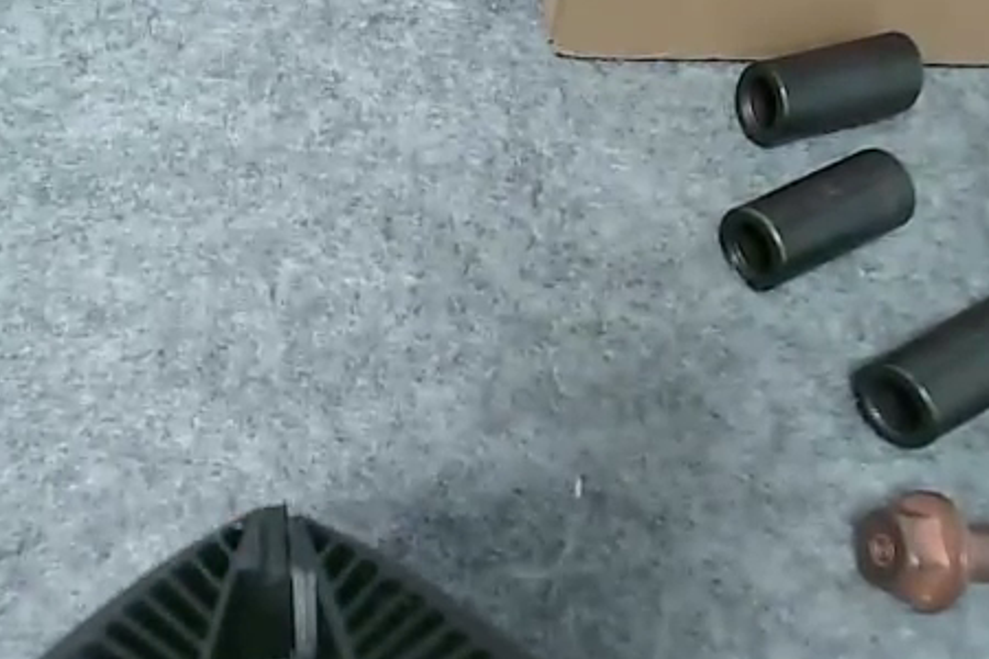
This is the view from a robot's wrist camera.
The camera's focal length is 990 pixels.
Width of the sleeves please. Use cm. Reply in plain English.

Best guess: 1.7 centimetres.

